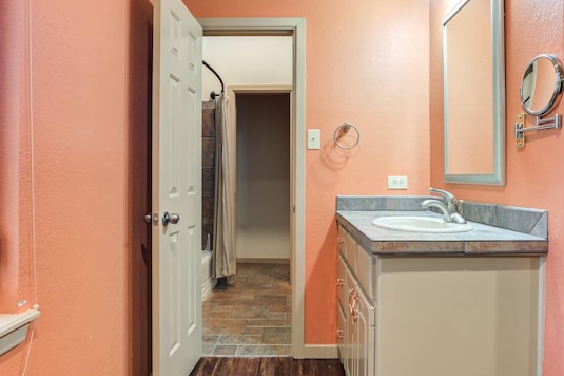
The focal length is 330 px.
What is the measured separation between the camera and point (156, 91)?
4.72ft

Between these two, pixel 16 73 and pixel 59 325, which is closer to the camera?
pixel 16 73

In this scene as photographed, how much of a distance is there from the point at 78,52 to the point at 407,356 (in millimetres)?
1549

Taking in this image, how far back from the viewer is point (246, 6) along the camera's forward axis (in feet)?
6.65

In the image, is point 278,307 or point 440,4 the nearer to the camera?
point 440,4

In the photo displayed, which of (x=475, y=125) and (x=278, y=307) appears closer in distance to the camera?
(x=475, y=125)

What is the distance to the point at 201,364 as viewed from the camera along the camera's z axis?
199cm

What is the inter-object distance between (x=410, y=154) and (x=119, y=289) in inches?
68.4

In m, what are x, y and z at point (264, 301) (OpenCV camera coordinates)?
(-0.16, 1.02, 2.99)

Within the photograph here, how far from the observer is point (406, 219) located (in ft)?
5.47

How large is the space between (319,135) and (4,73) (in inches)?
58.8

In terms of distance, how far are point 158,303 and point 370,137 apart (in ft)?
4.84

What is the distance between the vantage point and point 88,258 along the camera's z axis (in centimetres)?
122

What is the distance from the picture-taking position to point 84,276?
3.94 ft

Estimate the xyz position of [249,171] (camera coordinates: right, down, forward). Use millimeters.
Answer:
(-426, -218, 4332)

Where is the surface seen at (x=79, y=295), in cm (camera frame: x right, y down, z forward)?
(-70, 37, 118)

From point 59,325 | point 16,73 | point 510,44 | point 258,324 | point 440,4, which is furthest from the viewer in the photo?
point 258,324

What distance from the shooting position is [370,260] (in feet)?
3.89

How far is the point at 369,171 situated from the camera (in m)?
2.02

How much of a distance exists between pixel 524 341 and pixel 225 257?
256 centimetres

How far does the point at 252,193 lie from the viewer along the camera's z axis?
4.33 metres

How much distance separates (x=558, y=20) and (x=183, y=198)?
1.70 m

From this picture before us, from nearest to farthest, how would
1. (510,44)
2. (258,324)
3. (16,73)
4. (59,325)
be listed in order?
(16,73) < (59,325) < (510,44) < (258,324)
